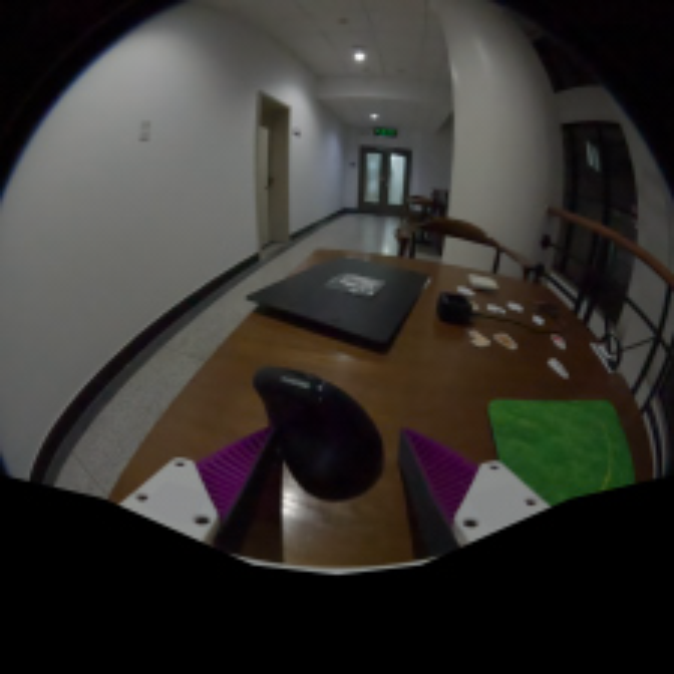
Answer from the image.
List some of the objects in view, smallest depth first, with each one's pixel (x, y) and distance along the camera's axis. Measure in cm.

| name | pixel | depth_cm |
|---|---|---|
| small white sticker | [476, 338] | 34.4 |
| small black box | [452, 308] | 36.4 |
| black laptop | [365, 302] | 39.9 |
| wooden chair | [440, 227] | 116.3 |
| glass double door | [383, 185] | 581.3 |

